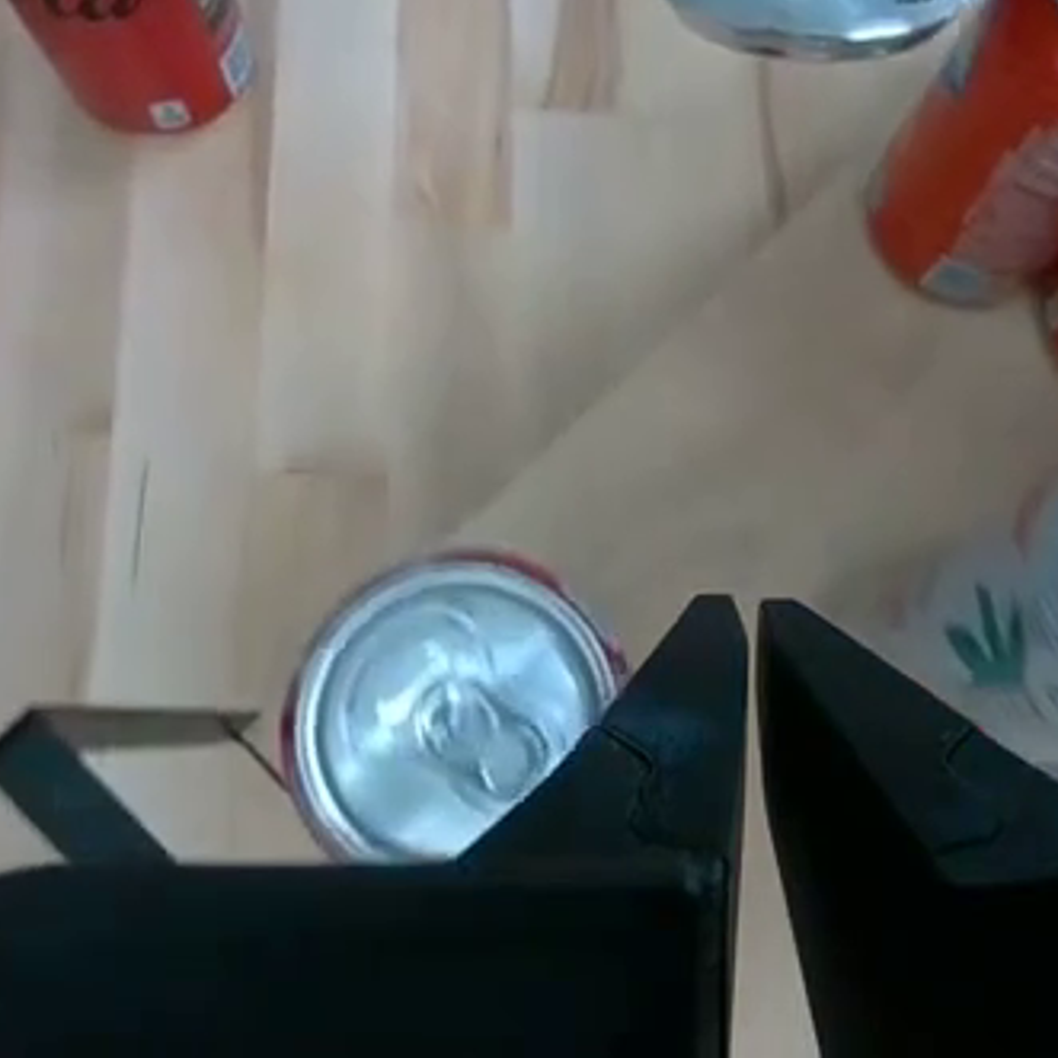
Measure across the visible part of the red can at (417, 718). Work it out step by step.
Physical size ≈ 5.8 cm
Opposite edges: (309, 826), (554, 582)
Size in the image = √((554 − 309)² + (826 − 582)²) = 346 px
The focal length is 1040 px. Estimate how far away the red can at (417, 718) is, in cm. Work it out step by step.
Distance from the camera = focal length × physical size / size in the image = 1040 × 5.8 / 346 = 17.4 cm
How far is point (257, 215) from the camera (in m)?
0.370
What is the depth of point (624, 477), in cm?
32.0
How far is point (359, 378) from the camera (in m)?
0.360
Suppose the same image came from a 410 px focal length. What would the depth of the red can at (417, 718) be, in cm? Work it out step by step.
Distance from the camera = focal length × physical size / size in the image = 410 × 5.8 / 346 = 6.9 cm
